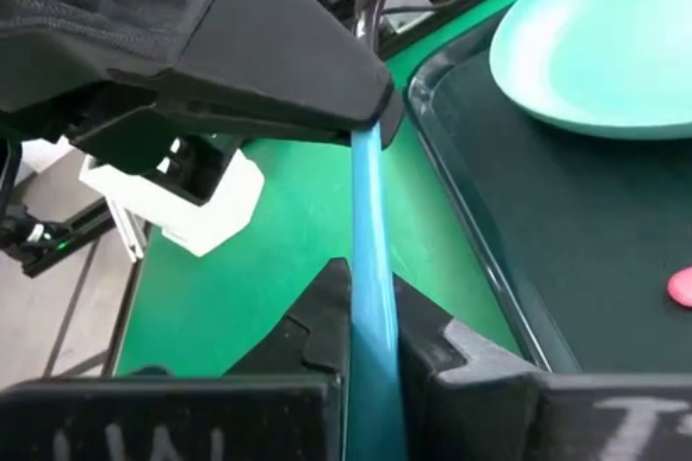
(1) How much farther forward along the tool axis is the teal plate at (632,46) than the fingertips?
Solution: 0.257 meters
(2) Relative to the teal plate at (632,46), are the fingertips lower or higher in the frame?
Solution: Lower
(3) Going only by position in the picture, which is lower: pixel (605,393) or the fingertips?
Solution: Pixel (605,393)
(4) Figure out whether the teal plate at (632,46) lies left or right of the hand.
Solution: Right
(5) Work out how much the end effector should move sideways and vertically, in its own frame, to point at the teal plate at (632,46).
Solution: Right: 0.218 meters / up: 0.050 meters
